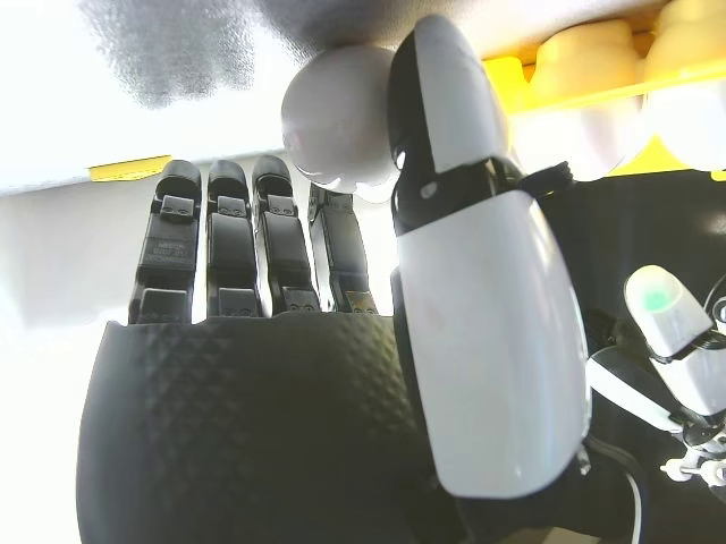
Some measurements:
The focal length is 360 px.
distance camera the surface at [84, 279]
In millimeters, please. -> Maybe 319 millimeters.
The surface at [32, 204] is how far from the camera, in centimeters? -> About 28.9 centimeters from the camera.
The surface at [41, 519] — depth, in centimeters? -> Looks like 31.5 centimeters.
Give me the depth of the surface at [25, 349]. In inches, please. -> The depth is 11.8 inches.
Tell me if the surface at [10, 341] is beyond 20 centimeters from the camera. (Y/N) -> Y.
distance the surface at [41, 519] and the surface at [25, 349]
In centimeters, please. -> Around 16.5 centimeters.
